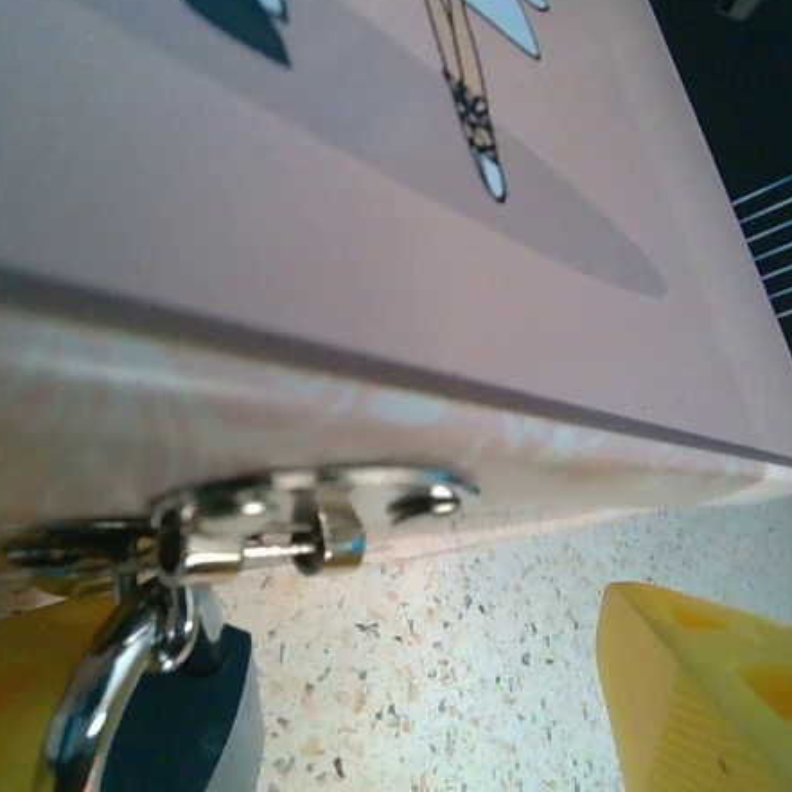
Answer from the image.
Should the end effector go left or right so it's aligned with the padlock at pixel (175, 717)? left
